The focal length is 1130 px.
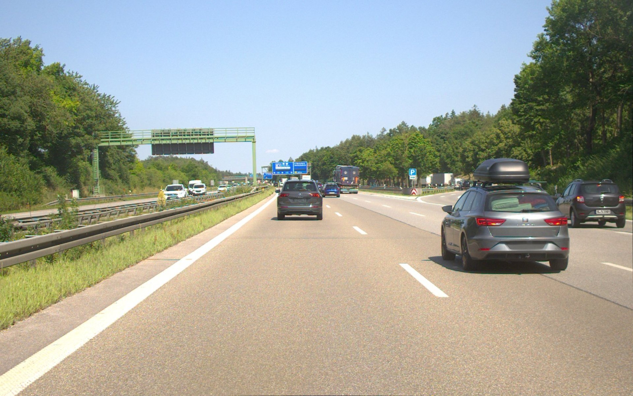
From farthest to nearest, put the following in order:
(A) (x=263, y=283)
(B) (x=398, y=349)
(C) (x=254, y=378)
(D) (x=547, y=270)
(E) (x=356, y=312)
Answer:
1. (D) (x=547, y=270)
2. (A) (x=263, y=283)
3. (E) (x=356, y=312)
4. (B) (x=398, y=349)
5. (C) (x=254, y=378)

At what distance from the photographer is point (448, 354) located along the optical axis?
987 centimetres

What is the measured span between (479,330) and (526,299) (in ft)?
10.4

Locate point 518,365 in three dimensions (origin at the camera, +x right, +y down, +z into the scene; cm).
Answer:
(166, 139, 923)

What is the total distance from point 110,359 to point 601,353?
427 cm

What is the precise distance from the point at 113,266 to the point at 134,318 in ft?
17.5

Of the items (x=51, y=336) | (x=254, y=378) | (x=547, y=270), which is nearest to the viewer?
(x=254, y=378)

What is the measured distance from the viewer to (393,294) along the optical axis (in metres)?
14.9

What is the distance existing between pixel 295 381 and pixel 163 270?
34.1 feet

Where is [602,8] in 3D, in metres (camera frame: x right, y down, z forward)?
(19.52, -12.44, 76.47)

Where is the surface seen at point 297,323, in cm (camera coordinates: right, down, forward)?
(-17, 135, 1190)

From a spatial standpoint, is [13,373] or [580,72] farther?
[580,72]

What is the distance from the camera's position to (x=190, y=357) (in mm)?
9630

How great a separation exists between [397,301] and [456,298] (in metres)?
0.87

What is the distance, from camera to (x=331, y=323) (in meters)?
11.9

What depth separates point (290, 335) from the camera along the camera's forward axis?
10949mm

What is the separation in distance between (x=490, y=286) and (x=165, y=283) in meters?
4.69

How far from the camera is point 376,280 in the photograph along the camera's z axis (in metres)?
17.0

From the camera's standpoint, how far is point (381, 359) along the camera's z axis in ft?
31.3

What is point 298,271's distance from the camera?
1856cm

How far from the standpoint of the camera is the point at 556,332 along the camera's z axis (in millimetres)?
11172

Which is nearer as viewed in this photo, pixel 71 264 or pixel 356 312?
pixel 356 312
